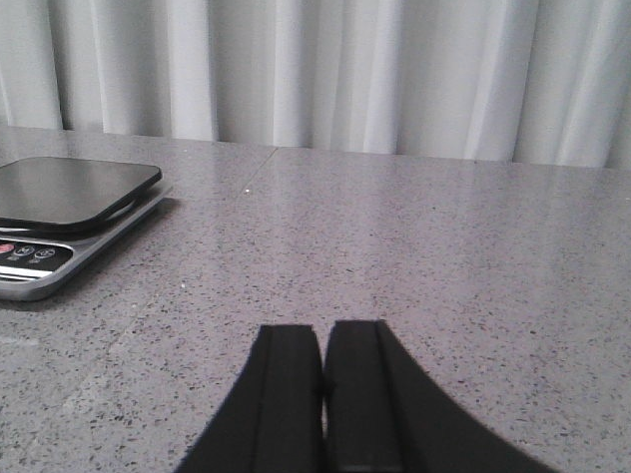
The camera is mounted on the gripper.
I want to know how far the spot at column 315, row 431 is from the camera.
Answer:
7.4 cm
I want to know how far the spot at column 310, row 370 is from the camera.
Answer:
8.9 cm
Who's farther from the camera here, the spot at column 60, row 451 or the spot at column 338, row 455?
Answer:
the spot at column 60, row 451
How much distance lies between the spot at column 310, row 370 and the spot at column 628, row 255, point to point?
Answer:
41.6 cm
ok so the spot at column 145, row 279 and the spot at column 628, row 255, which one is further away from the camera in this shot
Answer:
the spot at column 628, row 255
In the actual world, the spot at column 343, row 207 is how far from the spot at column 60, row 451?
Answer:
33.4 cm
